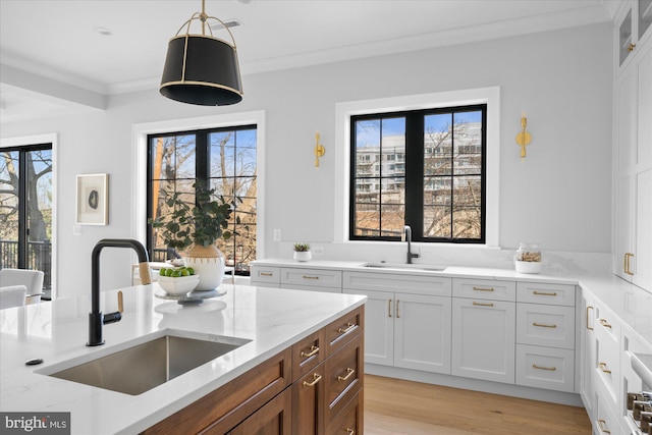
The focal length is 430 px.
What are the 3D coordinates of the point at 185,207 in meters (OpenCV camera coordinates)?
(-0.62, -0.05, 1.90)

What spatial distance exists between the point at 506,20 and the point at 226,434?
355 centimetres

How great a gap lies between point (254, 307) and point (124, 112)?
4314mm

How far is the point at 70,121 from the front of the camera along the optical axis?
219 inches

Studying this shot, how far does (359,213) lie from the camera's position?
4.16m

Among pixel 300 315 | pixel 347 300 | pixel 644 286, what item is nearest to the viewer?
pixel 300 315

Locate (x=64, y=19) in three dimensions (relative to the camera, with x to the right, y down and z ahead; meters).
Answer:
(-2.10, -1.59, 3.45)

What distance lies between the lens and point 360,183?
415 cm

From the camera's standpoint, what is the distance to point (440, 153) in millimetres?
3846

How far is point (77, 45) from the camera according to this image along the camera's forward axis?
398 centimetres

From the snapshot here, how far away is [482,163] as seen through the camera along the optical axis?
3.69 metres

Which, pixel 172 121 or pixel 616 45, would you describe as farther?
pixel 172 121

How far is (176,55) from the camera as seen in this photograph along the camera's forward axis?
1.68 m

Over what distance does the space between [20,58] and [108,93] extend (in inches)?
42.2

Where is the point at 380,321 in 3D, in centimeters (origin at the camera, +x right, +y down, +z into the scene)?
(43, 82, 339)

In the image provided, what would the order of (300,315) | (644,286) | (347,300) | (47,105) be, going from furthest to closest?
(47,105) → (644,286) → (347,300) → (300,315)

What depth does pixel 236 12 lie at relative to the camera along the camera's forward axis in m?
3.31

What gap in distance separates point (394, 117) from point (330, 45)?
881 mm

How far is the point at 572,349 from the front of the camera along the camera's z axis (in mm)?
2842

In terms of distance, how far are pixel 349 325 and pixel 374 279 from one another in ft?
4.98

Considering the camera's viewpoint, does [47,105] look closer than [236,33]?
No

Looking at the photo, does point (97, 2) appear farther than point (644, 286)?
Yes

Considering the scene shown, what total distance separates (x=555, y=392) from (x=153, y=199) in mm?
4562
